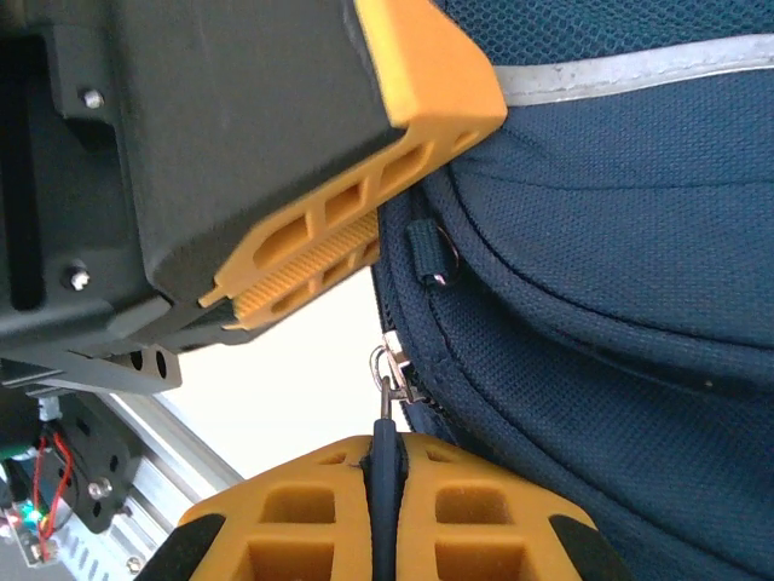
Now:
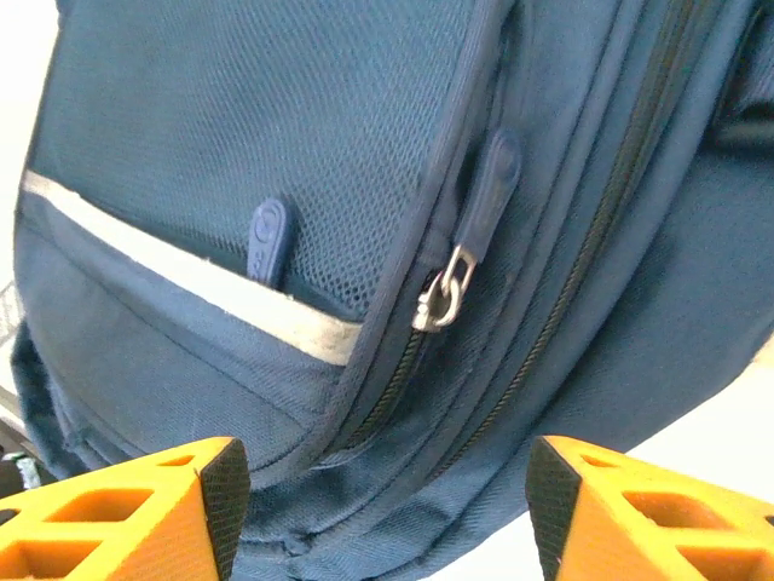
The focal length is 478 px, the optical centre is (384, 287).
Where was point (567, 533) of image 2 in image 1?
on the gripper
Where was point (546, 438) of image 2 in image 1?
on the gripper
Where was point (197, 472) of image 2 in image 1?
on the gripper
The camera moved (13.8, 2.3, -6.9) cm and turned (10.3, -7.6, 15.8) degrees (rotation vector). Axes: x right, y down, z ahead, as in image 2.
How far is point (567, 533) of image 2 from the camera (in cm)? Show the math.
Match in image 1: it moves with the camera, so can't triangulate
Estimated depth ≈ 7.6 cm
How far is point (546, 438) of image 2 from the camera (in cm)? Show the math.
Match in image 1: it moves with the camera, so can't triangulate
Estimated depth ≈ 8.7 cm
